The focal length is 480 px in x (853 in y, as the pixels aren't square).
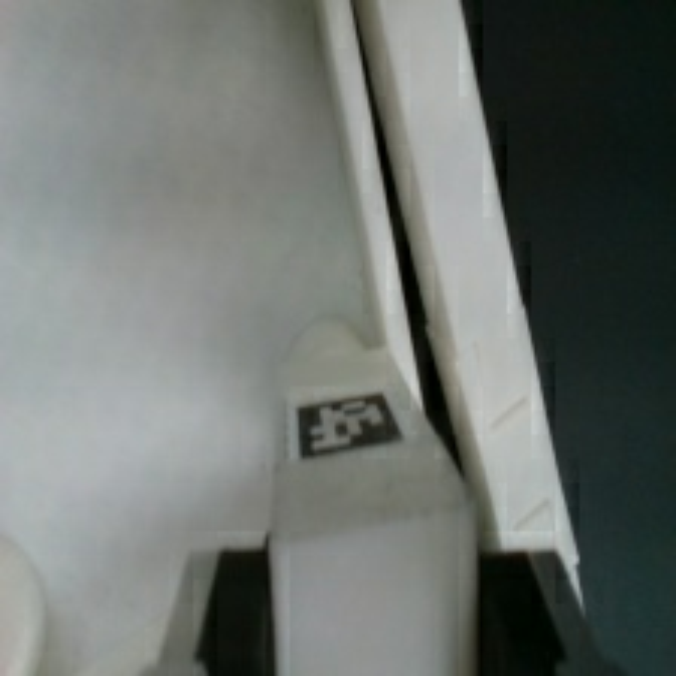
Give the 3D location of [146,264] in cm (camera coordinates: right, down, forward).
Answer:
(-6.1, -1.2, 14.9)

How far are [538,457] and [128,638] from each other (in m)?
0.136

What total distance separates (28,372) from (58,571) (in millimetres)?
38

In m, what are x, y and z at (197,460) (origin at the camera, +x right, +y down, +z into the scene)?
(-0.048, 0.024, 0.157)

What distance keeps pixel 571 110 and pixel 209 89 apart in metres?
0.118

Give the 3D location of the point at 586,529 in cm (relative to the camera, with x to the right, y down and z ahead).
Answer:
(9.0, 4.1, 17.6)

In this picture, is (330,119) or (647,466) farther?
(647,466)

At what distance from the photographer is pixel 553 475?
139 mm

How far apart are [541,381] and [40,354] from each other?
16.5cm

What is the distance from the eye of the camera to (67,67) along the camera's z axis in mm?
140

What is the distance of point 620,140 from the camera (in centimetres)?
16.3

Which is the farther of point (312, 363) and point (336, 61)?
point (312, 363)

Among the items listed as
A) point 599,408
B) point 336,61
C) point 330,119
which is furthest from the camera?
point 599,408

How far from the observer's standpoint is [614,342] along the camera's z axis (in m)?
0.171

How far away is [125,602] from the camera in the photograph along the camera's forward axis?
15.9cm

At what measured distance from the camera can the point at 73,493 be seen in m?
0.153

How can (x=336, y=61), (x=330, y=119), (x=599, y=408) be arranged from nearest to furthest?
(x=336, y=61) < (x=330, y=119) < (x=599, y=408)

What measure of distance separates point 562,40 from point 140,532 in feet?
0.545

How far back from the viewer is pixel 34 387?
14.8cm

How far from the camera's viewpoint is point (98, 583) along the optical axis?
15.8cm

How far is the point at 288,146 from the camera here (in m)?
0.150

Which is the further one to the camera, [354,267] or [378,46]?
[354,267]

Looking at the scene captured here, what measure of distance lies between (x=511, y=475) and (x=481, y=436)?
0.012m
